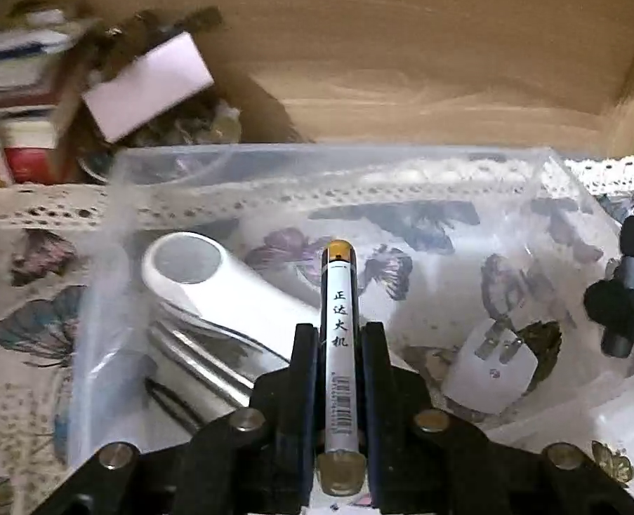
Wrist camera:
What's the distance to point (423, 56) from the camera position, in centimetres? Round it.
About 32 centimetres.
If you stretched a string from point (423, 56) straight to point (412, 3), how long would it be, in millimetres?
About 50 millimetres.
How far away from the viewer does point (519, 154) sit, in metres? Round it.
About 0.24 metres.
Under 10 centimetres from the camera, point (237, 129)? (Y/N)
N.
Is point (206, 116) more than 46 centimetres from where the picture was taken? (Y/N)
N.
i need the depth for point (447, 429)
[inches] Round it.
About 3 inches.
